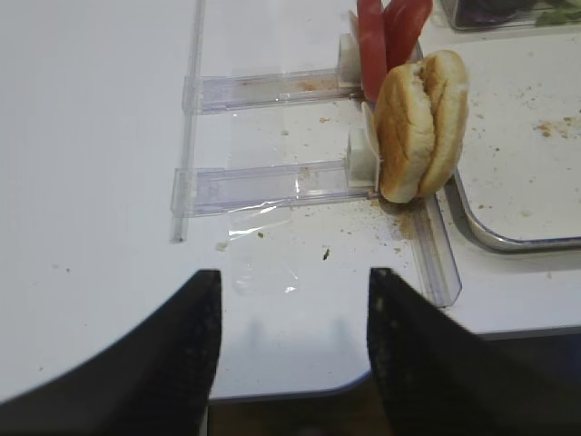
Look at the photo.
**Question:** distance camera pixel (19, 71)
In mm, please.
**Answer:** The range from the camera to pixel (19, 71) is 425 millimetres.

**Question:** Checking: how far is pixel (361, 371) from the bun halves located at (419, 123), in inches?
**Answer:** The distance from pixel (361, 371) to the bun halves located at (419, 123) is 5.7 inches.

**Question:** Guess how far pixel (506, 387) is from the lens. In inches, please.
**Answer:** Pixel (506, 387) is at a depth of 2.5 inches.

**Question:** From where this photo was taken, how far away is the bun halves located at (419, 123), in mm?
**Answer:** Relative to the camera, the bun halves located at (419, 123) sits at a depth of 250 millimetres.

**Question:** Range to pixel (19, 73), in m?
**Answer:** In camera coordinates, pixel (19, 73) has a depth of 0.424 metres.

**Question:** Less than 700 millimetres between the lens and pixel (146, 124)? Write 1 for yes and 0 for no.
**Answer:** 1

